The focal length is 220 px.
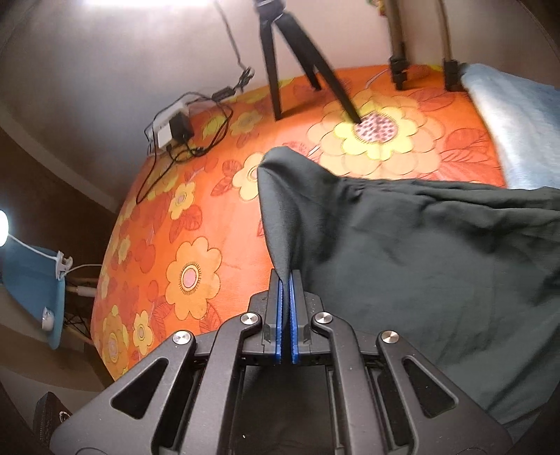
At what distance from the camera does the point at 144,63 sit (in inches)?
13.10

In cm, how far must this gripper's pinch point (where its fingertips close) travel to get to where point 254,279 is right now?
9.1

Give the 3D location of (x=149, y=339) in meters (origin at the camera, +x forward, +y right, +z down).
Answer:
(0.237, -0.192, 0.170)

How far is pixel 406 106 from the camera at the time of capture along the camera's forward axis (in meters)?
0.221

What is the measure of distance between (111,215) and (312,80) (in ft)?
5.807

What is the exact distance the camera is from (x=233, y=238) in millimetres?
248

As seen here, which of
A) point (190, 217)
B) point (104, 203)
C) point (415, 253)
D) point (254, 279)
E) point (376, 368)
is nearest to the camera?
point (376, 368)

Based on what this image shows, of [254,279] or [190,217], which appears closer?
[254,279]

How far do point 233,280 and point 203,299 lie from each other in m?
0.047

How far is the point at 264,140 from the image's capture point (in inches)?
11.91

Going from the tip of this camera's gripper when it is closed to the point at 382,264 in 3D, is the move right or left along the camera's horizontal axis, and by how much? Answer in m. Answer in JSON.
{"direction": "right", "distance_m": 0.081}

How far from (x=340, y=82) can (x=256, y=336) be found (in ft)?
0.867

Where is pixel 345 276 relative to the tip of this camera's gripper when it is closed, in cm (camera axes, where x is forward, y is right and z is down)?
(3.5, 5.0, 0.6)

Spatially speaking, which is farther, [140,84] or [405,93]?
[140,84]

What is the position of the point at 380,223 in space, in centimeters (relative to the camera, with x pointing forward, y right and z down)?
(16.7, 8.3, 0.0)

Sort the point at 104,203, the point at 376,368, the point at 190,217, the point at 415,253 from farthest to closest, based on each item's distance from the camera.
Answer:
the point at 104,203, the point at 190,217, the point at 415,253, the point at 376,368

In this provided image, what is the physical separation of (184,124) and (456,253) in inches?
20.76

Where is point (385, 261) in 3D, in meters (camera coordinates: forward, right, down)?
(0.158, 0.084, 0.031)

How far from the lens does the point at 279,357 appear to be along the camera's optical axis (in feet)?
0.219

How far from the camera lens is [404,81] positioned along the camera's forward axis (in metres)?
0.221

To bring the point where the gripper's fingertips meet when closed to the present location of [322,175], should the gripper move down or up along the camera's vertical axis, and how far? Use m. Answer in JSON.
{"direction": "up", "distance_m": 0.078}

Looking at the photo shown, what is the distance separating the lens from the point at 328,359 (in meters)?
0.067

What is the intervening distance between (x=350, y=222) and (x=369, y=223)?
0.016 metres

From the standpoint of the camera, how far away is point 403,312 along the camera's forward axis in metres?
0.136

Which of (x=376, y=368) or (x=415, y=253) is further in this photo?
(x=415, y=253)

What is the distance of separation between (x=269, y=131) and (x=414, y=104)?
218 millimetres

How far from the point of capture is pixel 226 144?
1.131 ft
